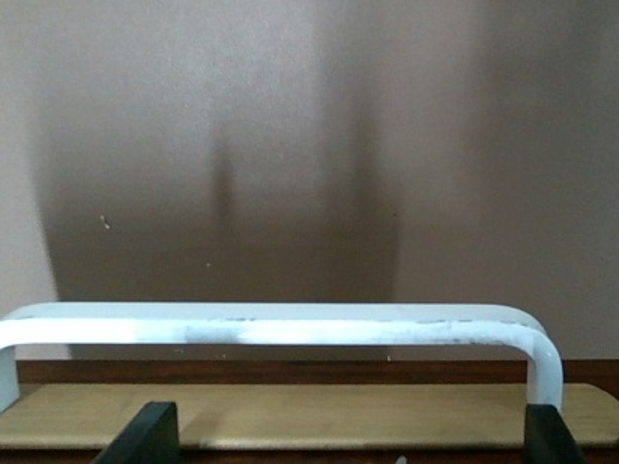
I need to center on the white U-shaped bar handle. Shift left or right?
=> Left.
